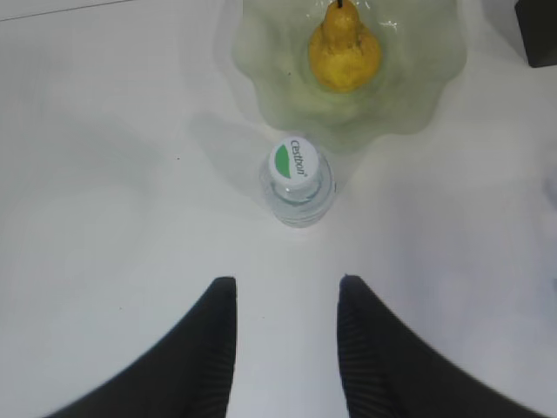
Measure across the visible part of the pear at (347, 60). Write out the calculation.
Physical size ≈ 6.9 cm
Edge pixels: (322, 21), (362, 83)
Apparent size = √((362 − 322)² + (83 − 21)²) = 74 px
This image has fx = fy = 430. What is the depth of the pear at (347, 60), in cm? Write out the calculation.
Distance from the camera = focal length × physical size / apparent size = 430 × 6.9 / 74 = 40.1 cm
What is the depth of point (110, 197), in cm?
44.9
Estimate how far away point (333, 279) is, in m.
0.422
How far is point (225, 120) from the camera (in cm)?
45.6
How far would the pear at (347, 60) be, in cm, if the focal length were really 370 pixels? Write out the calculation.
Distance from the camera = focal length × physical size / apparent size = 370 × 6.9 / 74 = 34.5 cm
